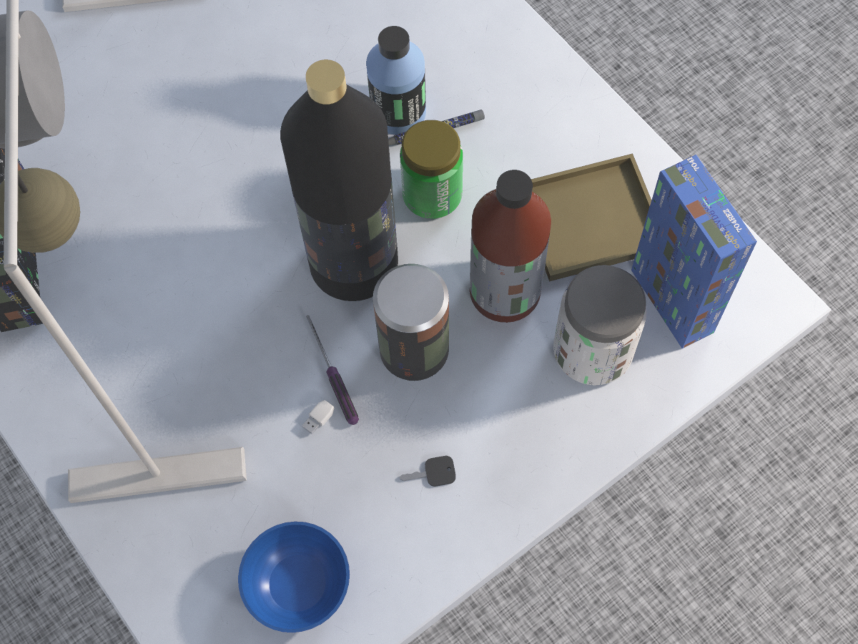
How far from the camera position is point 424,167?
118.1cm

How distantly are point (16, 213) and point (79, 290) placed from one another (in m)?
0.465

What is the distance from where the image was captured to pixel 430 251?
1.253 meters

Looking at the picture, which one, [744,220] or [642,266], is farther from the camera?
[744,220]

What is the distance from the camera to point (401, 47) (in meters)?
1.203

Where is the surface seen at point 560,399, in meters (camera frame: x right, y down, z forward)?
(0.123, 0.073, 1.188)

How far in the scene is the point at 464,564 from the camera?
1125mm

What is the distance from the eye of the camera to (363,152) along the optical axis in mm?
1016

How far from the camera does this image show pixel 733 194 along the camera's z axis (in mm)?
2293

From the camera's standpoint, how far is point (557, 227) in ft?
4.128

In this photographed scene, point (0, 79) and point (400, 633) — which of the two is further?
point (400, 633)

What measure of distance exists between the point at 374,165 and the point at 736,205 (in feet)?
4.565

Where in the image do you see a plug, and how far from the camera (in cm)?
(318, 416), 117.4 cm

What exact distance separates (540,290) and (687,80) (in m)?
1.315

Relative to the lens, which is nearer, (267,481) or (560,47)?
(267,481)

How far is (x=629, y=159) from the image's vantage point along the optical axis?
1281 mm

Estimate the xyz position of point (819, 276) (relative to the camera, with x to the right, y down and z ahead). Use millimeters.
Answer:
(683, -79, 2224)

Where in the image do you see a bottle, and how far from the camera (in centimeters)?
(397, 79), 122.6 centimeters

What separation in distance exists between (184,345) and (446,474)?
281 mm
